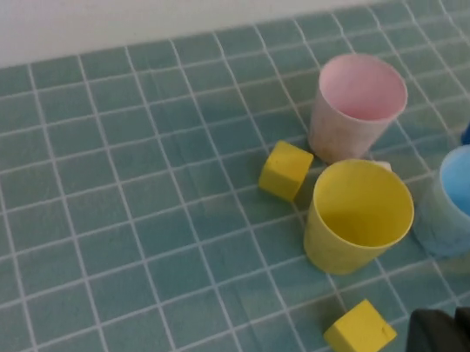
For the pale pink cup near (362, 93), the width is 100mm.
